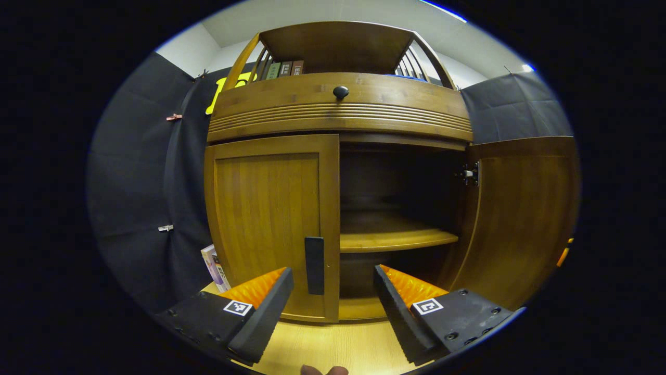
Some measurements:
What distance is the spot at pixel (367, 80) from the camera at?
Roughly 0.246 meters from the viewpoint.
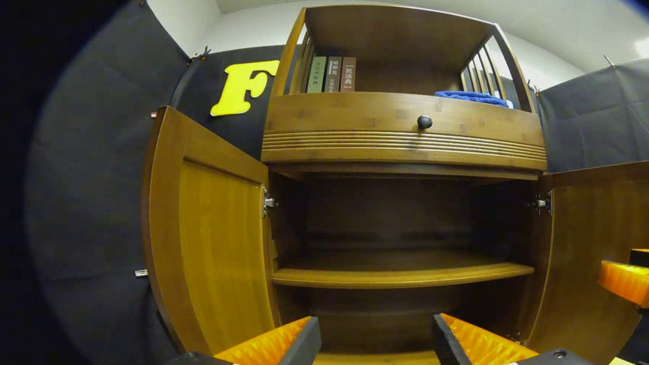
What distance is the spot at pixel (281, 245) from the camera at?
Roughly 0.458 meters from the viewpoint.
